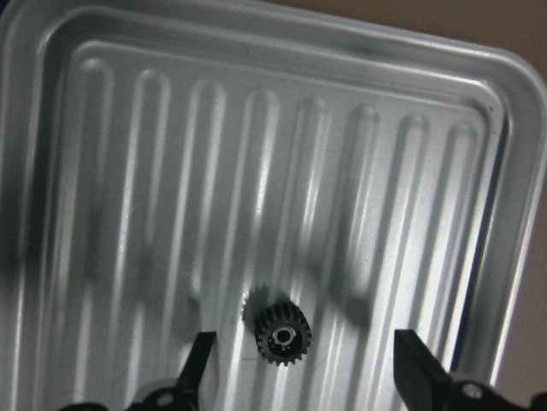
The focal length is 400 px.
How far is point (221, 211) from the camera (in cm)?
15.4
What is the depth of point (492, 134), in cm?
16.0
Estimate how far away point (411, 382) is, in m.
0.13
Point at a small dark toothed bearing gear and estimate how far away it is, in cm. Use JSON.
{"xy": [282, 329], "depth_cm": 15.3}
